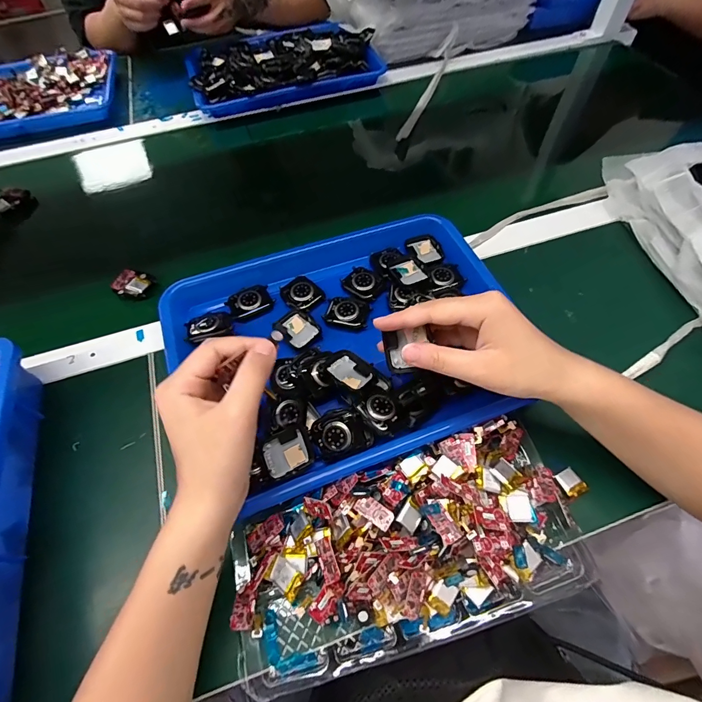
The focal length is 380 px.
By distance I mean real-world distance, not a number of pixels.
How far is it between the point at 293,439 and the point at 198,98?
0.614 meters

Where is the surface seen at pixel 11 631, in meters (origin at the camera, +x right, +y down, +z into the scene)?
(-0.247, 0.204, 0.276)

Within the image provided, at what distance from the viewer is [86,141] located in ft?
2.068

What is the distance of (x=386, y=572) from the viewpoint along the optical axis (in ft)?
0.858

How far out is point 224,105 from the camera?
622 millimetres

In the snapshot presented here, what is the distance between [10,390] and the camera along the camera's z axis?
326mm

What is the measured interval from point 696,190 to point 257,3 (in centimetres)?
80.5

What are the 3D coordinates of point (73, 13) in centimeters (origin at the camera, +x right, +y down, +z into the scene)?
(-58.0, -70.5, 79.4)

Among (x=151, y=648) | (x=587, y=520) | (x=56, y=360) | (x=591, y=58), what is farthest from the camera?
(x=591, y=58)

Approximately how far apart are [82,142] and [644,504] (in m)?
0.891

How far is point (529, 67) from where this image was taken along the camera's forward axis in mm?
810

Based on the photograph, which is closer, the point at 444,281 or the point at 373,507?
the point at 373,507

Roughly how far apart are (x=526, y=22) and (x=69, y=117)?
0.851m

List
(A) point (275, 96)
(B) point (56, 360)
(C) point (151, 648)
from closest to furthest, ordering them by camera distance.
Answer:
(C) point (151, 648), (B) point (56, 360), (A) point (275, 96)

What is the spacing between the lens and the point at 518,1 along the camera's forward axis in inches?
27.59

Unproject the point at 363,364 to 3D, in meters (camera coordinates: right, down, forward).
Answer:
(0.011, 0.012, 0.348)

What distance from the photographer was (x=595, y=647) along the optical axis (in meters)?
0.413

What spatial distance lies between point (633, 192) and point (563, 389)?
35.5 cm

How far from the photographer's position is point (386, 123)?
0.810 meters

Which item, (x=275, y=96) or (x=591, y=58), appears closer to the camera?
(x=275, y=96)

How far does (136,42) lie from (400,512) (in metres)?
1.031

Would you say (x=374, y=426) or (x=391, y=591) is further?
(x=374, y=426)

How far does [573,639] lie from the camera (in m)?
0.425
